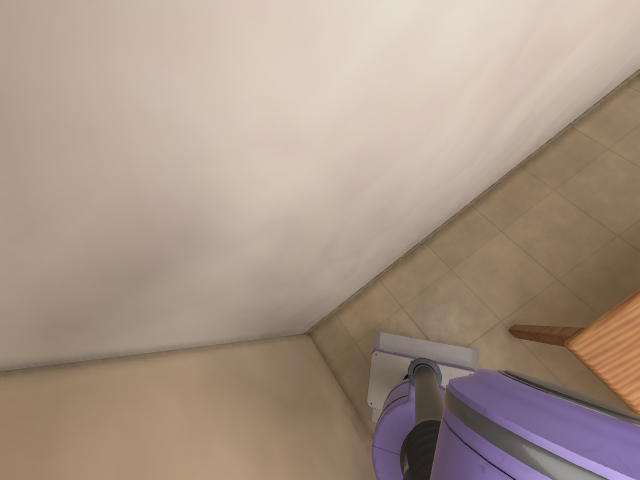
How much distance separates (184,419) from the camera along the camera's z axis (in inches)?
29.12

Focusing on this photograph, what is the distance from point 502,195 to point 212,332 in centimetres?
189.7

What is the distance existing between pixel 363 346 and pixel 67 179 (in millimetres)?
1776

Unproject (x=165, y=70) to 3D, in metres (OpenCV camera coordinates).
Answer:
(-0.175, -0.192, 0.304)

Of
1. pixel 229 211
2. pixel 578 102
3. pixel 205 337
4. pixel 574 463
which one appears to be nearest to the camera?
pixel 574 463

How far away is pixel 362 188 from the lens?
0.779 meters

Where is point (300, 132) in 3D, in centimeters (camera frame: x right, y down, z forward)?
(-3.5, -19.5, 48.6)

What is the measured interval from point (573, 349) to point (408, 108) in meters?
0.965

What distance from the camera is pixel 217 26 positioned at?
301 mm

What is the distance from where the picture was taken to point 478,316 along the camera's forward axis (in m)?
1.638

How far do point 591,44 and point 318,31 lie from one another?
118.5 cm

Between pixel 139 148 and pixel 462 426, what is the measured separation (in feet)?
1.435

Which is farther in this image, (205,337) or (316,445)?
(316,445)

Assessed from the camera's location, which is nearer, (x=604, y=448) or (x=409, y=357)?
(x=604, y=448)

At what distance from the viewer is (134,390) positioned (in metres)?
0.682

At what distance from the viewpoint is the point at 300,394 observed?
1314 mm

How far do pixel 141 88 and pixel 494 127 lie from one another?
1.140 m

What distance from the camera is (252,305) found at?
0.968 m

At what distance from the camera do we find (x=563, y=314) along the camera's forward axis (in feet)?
4.952

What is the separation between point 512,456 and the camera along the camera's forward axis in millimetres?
130

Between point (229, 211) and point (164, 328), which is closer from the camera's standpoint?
point (229, 211)

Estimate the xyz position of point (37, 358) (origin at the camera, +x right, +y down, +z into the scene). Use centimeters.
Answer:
(-56.6, 23.7, 53.8)

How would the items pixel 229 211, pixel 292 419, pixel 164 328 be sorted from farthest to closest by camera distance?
pixel 292 419 > pixel 164 328 > pixel 229 211
